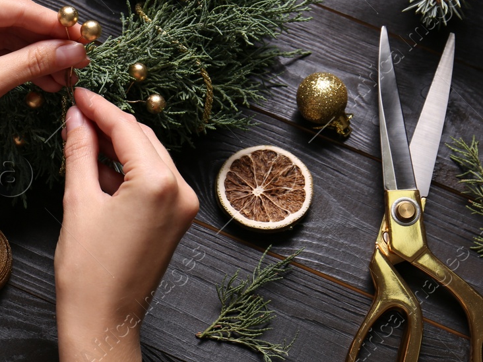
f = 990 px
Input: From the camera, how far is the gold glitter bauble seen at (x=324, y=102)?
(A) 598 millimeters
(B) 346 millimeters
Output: A
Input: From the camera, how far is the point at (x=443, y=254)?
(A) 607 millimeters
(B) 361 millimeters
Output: A
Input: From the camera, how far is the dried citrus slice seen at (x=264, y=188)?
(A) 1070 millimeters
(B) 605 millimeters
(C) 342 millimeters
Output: B
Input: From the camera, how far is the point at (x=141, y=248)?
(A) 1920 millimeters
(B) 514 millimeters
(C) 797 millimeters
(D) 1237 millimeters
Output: B
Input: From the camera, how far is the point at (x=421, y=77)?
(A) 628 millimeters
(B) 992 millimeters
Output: A
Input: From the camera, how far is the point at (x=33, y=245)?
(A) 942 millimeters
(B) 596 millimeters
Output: B
